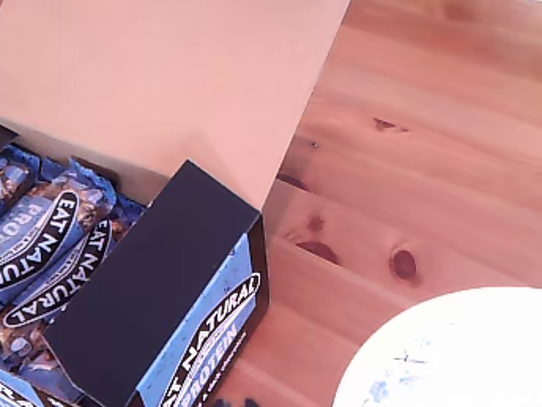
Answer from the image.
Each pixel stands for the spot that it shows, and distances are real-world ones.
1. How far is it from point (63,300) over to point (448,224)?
Roughly 26.1 cm in a straight line.
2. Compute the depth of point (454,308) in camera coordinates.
41.2 cm from the camera.
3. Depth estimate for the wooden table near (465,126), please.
Estimated at 56.3 cm.
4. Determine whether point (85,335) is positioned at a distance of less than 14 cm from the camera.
No.
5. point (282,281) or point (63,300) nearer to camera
Should be point (63,300).
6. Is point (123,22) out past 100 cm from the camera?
No.
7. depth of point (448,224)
The depth is 49.5 cm.
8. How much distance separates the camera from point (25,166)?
It's roughly 47.0 cm from the lens.
